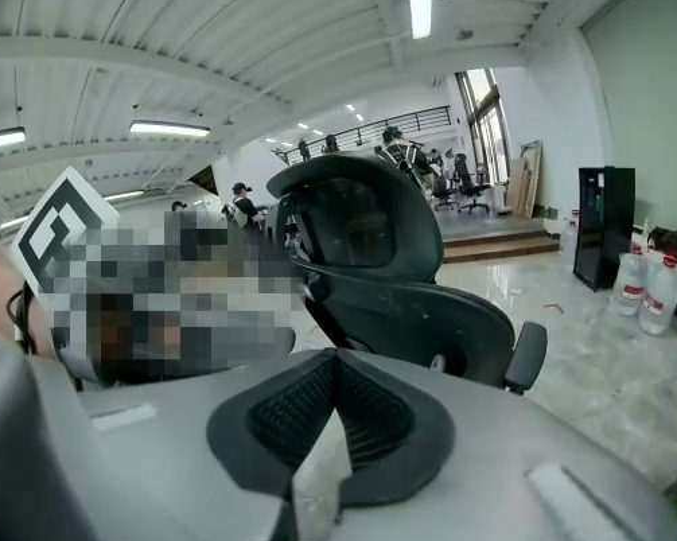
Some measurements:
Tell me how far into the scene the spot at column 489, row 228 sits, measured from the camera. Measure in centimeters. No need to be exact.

~258 cm

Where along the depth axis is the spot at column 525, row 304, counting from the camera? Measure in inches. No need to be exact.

~53 in

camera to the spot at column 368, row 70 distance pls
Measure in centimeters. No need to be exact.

~210 cm

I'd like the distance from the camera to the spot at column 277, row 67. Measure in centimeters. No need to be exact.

~168 cm

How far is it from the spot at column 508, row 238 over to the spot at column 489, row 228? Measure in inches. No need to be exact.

~16 in

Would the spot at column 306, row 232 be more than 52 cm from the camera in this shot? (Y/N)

N

